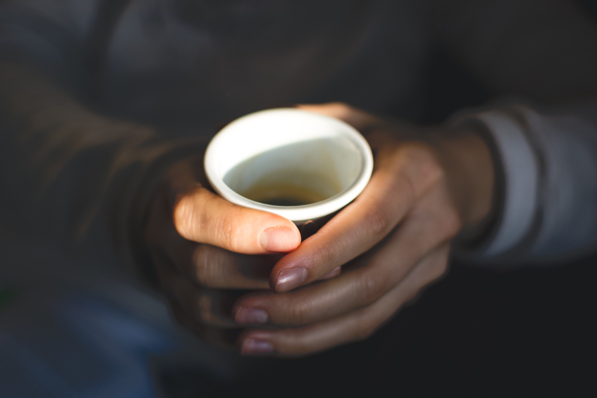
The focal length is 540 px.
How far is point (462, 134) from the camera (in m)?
0.320
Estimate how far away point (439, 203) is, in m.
0.281
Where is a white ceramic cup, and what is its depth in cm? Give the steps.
Location: (289, 163)
Endpoints: (205, 159), (372, 168)
Apparent size = √((372 - 205)² + (168 - 159)²) = 167 px
Real size ≈ 8.0 cm
Distance = focal length · real size / apparent size = 540 · 8.0 / 167 = 25.9 cm
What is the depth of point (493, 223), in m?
0.321
